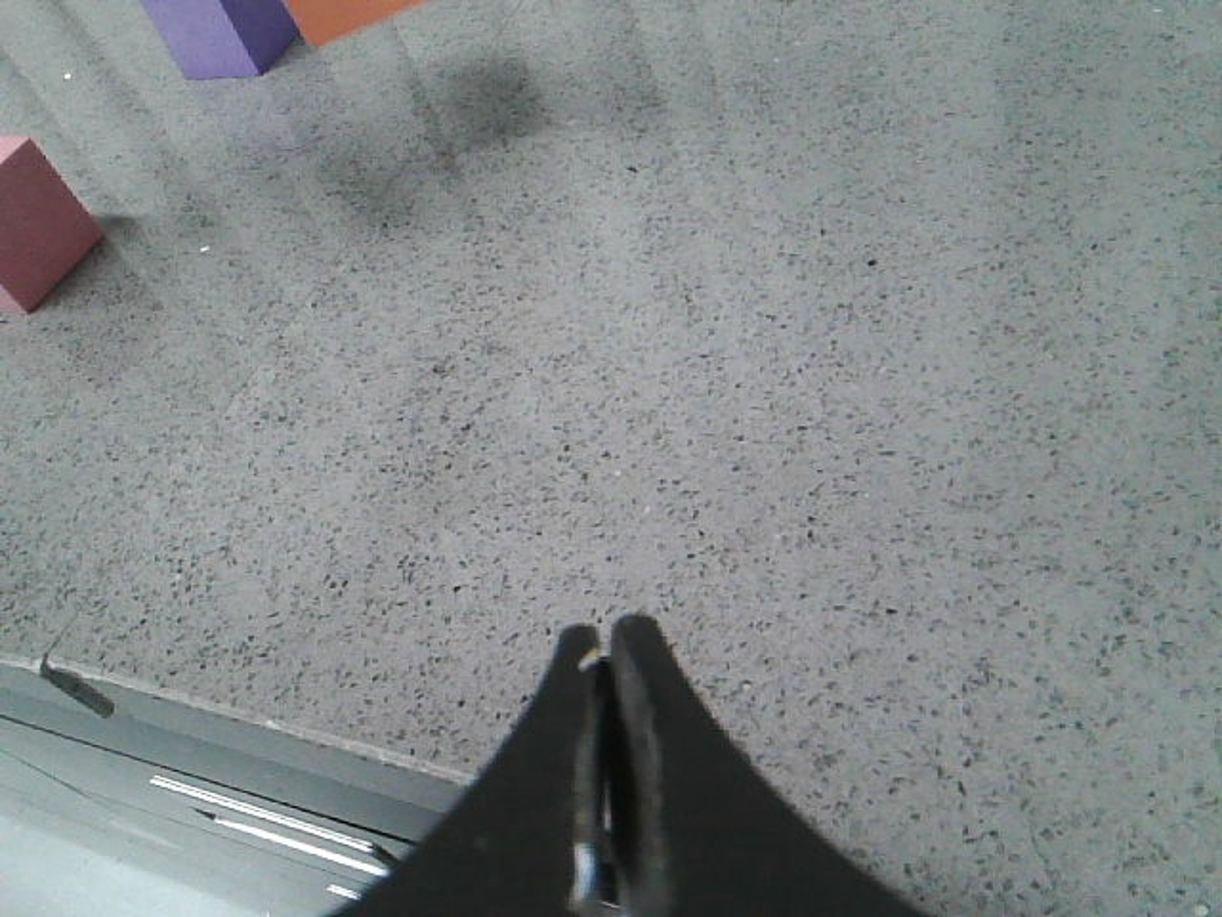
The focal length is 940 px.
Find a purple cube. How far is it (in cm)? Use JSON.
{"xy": [214, 37], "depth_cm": 56.6}
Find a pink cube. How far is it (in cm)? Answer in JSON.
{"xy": [48, 230], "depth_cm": 46.1}
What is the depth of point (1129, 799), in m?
0.217
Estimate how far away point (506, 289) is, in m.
0.389
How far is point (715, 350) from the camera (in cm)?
34.0
